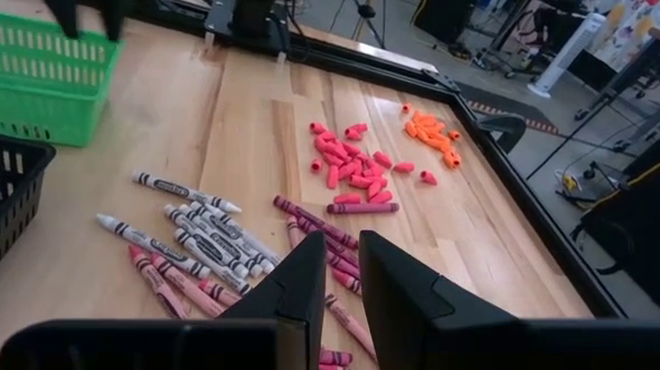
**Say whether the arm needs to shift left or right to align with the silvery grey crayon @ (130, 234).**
Pretty sure it's left.

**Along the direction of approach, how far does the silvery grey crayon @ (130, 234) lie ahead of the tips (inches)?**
Approximately 4.9 in.

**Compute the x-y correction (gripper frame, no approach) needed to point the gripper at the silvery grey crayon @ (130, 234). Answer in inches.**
Go 5.4 in left and 2.6 in down.

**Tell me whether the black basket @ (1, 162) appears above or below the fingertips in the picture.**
In the picture, the black basket @ (1, 162) is above the fingertips.

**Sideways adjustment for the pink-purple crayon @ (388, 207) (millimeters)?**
I'd say 64 mm right.

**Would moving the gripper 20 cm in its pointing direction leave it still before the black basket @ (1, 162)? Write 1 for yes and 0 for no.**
0

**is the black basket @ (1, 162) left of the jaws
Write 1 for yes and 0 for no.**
1

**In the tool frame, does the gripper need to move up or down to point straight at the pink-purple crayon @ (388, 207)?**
It's down.

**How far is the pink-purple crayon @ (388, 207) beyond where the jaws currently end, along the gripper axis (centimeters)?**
Still 23.5 cm.

